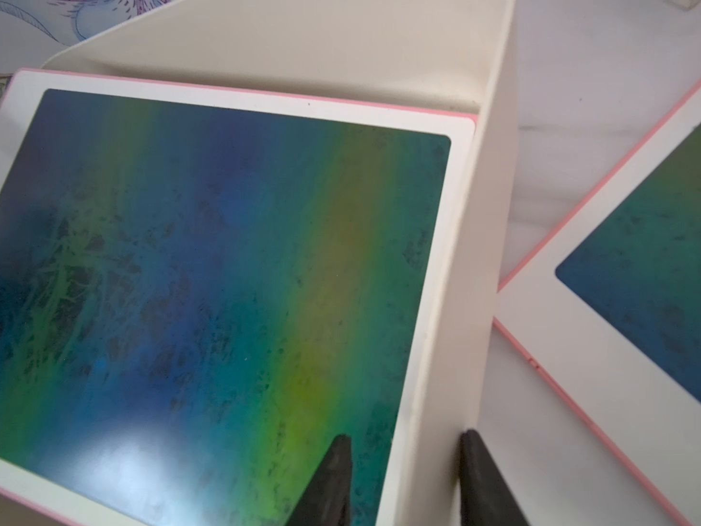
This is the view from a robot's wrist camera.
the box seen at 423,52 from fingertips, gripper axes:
right by 0.9 cm / up by 10.5 cm / forward by 8.9 cm
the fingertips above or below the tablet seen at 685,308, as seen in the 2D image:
below
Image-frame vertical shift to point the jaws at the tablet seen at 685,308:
up
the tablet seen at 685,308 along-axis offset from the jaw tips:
3.0 cm
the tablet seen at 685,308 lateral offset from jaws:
right by 9.5 cm
